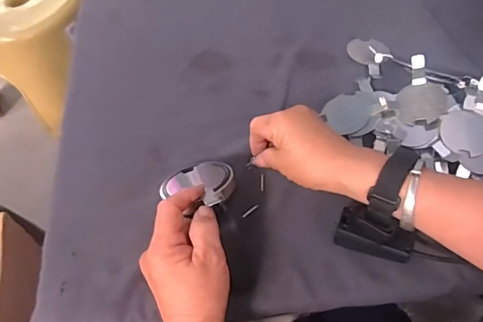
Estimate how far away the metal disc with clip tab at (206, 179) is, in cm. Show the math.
Opposite edges: (163, 183), (232, 194)
True span: about 6.7 cm
Apparent span = sqrt((232 - 163)^2 + (194 - 183)^2) = 70 px
Focal length: about 430 px
Distance = focal length * true span / apparent span = 430 * 6.7 / 70 = 41.2 cm
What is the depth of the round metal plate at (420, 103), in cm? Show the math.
Opposite edges: (396, 102), (449, 102)
True span: about 6.0 cm
Apparent span = 449 - 396 = 53 px
Distance = focal length * true span / apparent span = 430 * 6.0 / 53 = 48.7 cm
